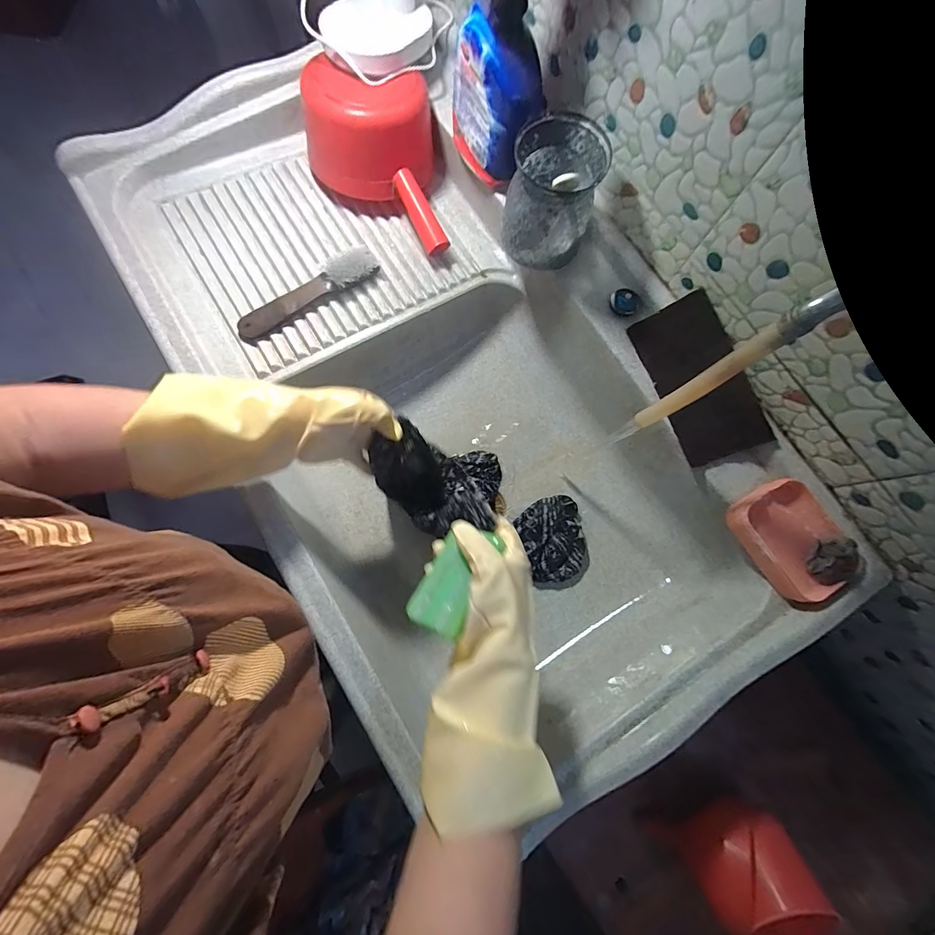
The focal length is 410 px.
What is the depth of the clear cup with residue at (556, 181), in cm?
47.6
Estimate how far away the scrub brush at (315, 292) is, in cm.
55.8
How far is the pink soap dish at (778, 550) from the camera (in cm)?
45.4
